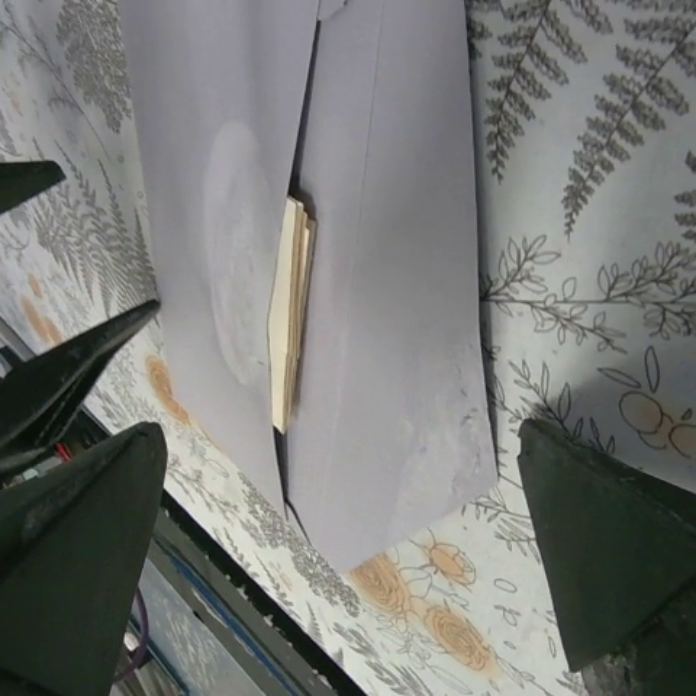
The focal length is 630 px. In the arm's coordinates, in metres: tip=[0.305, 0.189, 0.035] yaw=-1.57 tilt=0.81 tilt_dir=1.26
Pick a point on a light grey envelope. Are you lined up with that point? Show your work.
Light grey envelope: pixel (392, 460)
Where the gripper would land if lowered straight down: (430, 370)
Error right in the image ≈ -0.012 m
Error up in the image ≈ -0.042 m
Image right, in the arm's axes = (cos(yaw), sin(yaw)) = (cos(-1.57), sin(-1.57)) = (0.001, -1.000)
Image up, in the arm's axes = (-sin(yaw), cos(yaw)) = (1.000, 0.001)
Move = error right × image right + error up × image up = -0.012 × (0.001, -1.000) + (-0.042) × (1.000, 0.001) = (-0.042, 0.012) m
Target = tip + move = (0.305, 0.189) + (-0.042, 0.012) = (0.263, 0.201) m
Length of the move = √((-0.042)² + 0.012²) = 0.044 m
Lined up (within 0.02 m)? 0.044 ≥ 0.02, so no
